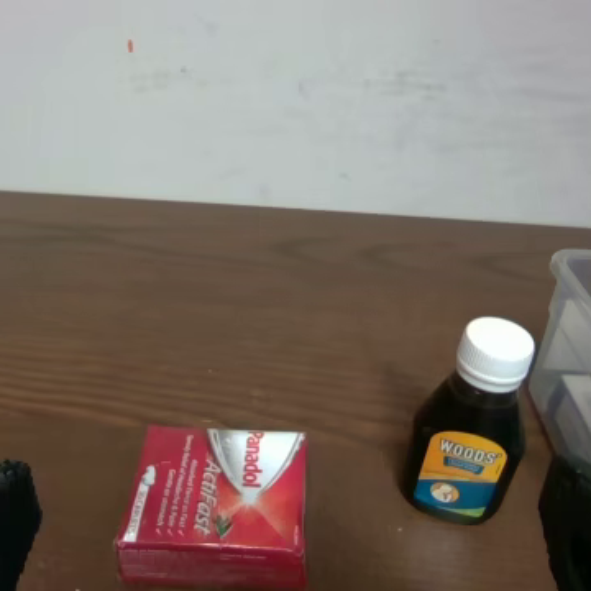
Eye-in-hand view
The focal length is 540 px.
**Compute the displacement from the fingertips to the red box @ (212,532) in the end-effector frame. Report lengths in millimeters. Roughly is fine.**
left 28; down 128; forward 97

**How much more must the gripper move forward for its fingers to be level with the white cap in millimeters? Roughly is fine. Digits only.**
126

**Distance, please: fingertips to the bottle. Report lengths in millimeters. Roughly is fine. Digits only.**
178

**Is the white cap left or right of the gripper, and by how much in millimeters? Roughly is fine.**
right 95

